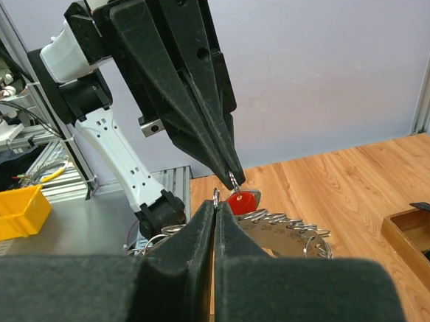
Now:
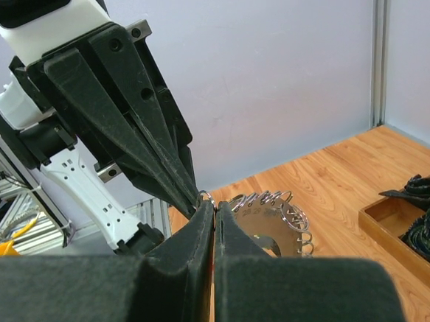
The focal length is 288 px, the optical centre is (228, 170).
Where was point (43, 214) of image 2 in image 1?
[71, 164]
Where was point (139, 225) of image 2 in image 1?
[163, 191]
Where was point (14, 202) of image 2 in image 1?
[45, 148]
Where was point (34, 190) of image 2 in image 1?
[66, 140]
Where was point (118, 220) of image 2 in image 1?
[143, 184]
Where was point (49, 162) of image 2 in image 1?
[85, 119]
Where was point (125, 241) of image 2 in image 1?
[148, 205]
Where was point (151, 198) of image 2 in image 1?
[176, 166]
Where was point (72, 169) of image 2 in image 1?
[105, 128]
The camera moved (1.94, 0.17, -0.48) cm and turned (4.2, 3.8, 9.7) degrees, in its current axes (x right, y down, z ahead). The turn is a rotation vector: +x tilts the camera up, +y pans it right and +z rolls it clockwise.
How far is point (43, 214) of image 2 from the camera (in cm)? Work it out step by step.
In image 1: (71, 164)
Lens distortion: small
Without the rotation = (71, 164) rotated by (-4.2, -3.8, -9.7) degrees = (48, 215)
Parallax in x = 48 - 43 = 5 px, too small to triangulate
Depth ≈ 96.1 cm
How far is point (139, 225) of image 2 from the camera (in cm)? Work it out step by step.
In image 1: (163, 191)
Lens distortion: small
Without the rotation = (163, 191) rotated by (-4.2, -3.8, -9.7) degrees = (148, 225)
Parallax in x = 148 - 139 = 9 px, too small to triangulate
Depth ≈ 53.7 cm
